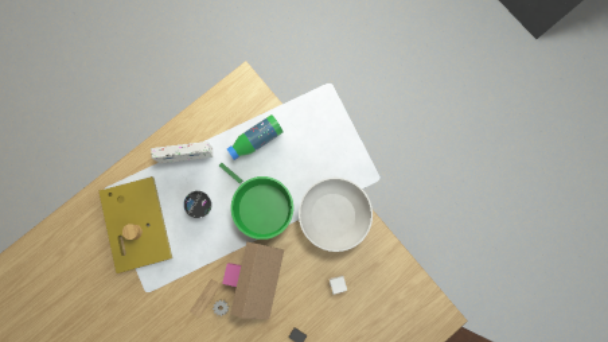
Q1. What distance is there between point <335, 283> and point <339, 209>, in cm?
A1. 15

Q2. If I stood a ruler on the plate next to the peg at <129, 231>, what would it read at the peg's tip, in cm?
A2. 3

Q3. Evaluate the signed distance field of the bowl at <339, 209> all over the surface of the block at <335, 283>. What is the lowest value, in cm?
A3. 6

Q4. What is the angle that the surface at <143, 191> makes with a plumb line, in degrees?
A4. 90

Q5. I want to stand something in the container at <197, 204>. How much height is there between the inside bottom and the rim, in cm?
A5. 2

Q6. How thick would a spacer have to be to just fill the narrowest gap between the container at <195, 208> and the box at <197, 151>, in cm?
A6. 7

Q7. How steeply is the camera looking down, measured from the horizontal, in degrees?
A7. 81

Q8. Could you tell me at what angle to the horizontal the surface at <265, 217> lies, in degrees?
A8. 0

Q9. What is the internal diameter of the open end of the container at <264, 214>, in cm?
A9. 12

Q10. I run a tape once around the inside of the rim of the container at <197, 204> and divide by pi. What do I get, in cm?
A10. 6

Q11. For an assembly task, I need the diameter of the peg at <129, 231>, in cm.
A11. 3

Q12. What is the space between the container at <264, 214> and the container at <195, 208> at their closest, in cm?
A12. 5

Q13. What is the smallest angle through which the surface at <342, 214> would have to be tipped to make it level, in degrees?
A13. 0

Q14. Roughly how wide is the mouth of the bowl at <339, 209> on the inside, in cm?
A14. 14

